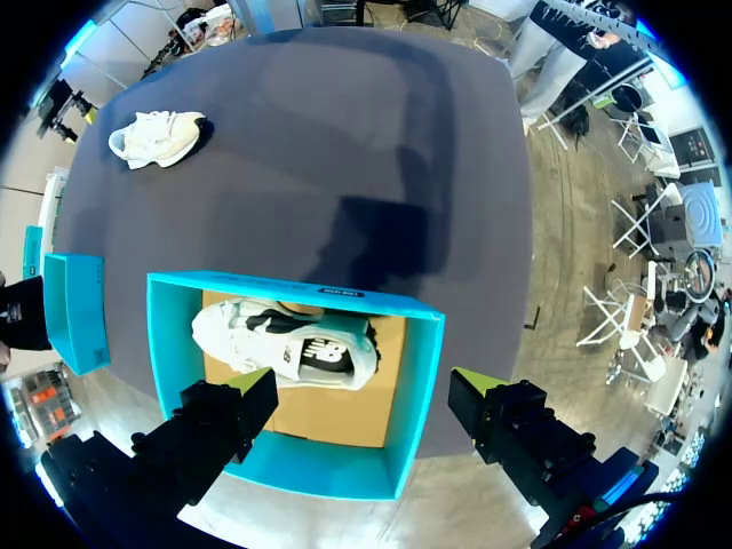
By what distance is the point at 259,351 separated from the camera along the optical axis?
0.895 feet

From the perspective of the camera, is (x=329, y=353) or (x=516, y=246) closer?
(x=329, y=353)

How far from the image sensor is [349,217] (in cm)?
36.9

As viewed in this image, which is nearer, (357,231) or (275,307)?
(275,307)

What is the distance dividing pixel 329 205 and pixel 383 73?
0.316 metres

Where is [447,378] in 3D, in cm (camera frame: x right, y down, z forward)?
(14.7, 17.3, 38.4)

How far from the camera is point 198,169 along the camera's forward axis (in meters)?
0.355

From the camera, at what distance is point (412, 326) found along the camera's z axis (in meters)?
0.350

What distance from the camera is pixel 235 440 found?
0.065m

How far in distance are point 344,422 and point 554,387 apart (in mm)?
1770

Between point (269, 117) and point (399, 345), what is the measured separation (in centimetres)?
47.7

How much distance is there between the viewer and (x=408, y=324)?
367 mm

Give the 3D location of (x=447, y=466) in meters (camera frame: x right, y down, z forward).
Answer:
(0.591, 1.319, 1.264)

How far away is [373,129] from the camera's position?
1.196ft

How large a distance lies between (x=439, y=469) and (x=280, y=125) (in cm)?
198.1

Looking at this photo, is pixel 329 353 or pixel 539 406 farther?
pixel 329 353

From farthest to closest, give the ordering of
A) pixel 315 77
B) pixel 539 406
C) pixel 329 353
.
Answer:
pixel 315 77 → pixel 329 353 → pixel 539 406

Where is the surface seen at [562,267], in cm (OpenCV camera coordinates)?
(131.3, -8.5, 121.1)

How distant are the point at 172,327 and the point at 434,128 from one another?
21.80 inches

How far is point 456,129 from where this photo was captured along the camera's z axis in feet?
1.211

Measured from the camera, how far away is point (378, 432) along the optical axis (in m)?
0.379

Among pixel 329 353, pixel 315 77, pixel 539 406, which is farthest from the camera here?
pixel 315 77

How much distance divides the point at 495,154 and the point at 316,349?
47.0 centimetres
